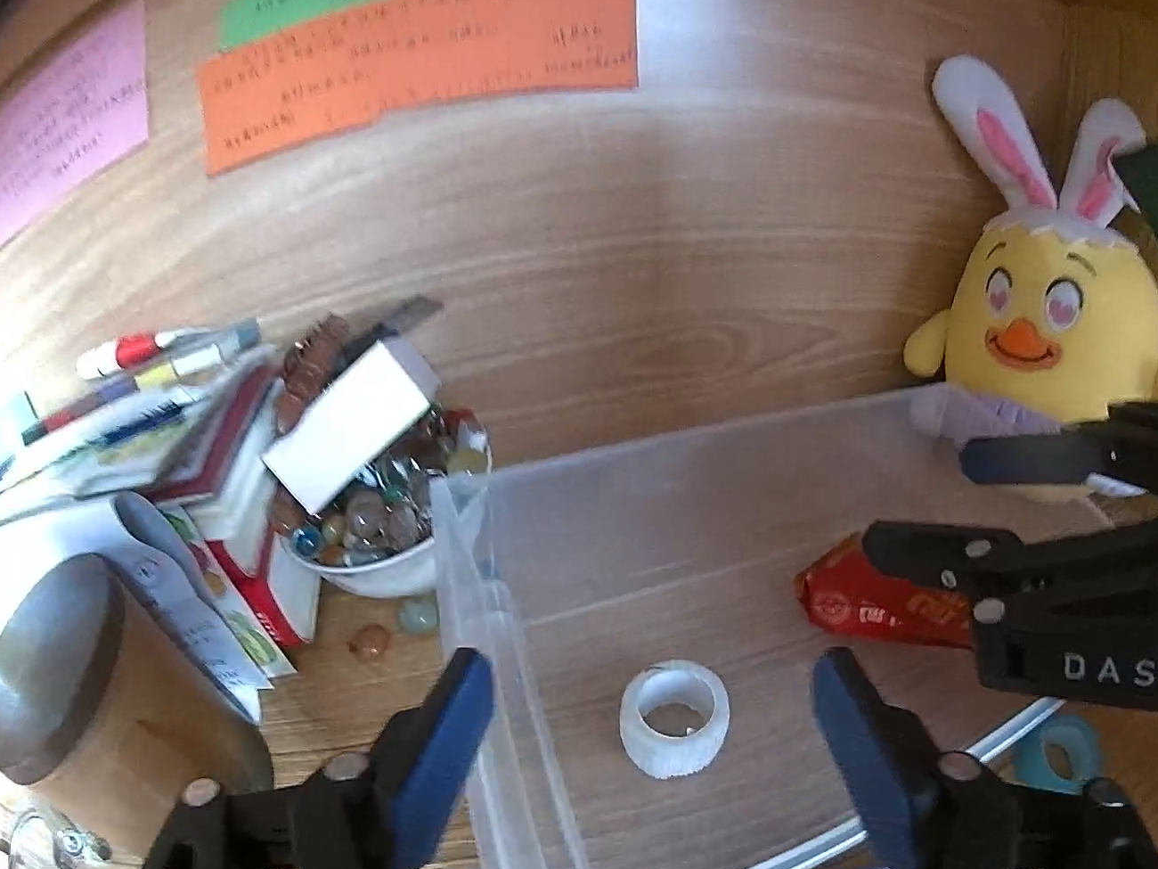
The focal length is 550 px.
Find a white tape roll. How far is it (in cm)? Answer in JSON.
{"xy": [677, 681], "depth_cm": 18.7}
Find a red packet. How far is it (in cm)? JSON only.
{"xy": [844, 593], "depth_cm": 21.2}
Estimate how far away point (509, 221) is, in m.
0.227
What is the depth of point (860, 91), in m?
0.219
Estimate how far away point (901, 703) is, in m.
0.202
